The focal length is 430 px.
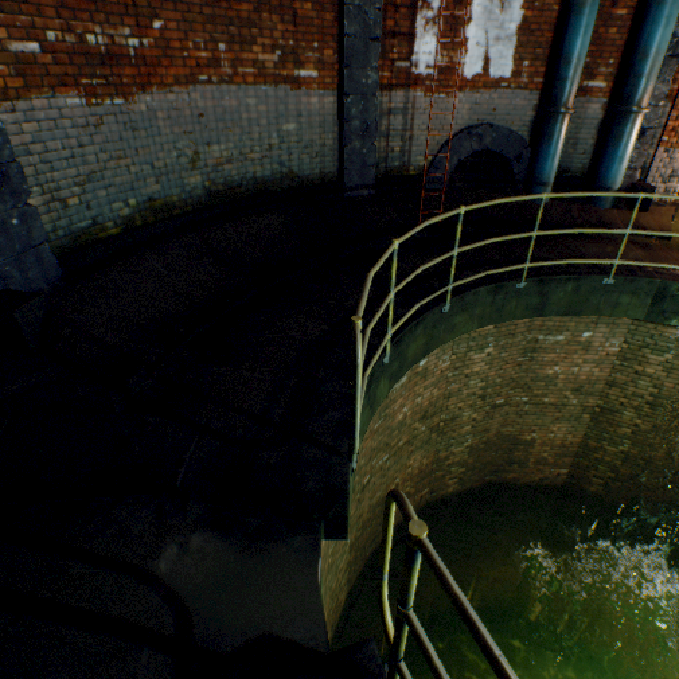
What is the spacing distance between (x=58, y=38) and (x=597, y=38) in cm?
832

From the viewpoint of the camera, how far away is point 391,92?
7.38 meters

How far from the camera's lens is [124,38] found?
15.6 feet

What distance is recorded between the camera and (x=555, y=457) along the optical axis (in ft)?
28.4

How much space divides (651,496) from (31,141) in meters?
11.2

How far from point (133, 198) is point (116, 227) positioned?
0.43m

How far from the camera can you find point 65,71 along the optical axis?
4372 millimetres

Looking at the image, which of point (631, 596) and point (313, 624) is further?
point (631, 596)

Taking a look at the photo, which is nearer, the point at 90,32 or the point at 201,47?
the point at 90,32

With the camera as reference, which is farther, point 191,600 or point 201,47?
point 201,47

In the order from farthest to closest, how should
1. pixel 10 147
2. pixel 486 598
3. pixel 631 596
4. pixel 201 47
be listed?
pixel 486 598
pixel 631 596
pixel 201 47
pixel 10 147

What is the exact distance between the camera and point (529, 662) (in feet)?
37.2

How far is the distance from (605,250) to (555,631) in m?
10.6

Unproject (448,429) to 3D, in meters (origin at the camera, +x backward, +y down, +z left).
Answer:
(-7.74, 1.64, -2.02)

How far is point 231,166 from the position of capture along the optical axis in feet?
21.0

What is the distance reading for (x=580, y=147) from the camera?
27.1 ft

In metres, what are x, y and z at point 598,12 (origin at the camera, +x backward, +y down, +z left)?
(-7.09, -5.73, -4.58)

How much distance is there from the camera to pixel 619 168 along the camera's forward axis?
7.79 metres

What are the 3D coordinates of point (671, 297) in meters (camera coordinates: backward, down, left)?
(-6.09, -0.62, -5.01)

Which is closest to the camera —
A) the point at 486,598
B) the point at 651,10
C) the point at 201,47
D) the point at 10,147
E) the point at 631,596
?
the point at 10,147

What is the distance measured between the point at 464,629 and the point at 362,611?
5.16 meters

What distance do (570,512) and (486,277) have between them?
6.56 m

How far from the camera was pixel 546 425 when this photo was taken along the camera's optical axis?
819 centimetres
